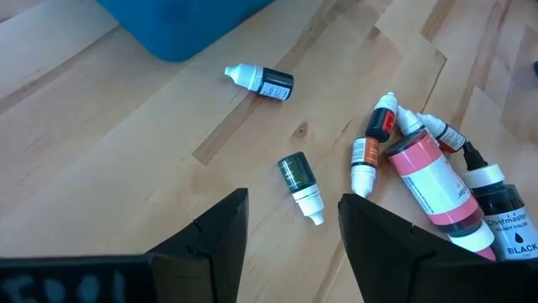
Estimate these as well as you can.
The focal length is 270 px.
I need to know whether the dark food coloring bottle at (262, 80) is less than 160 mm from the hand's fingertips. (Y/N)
Y.

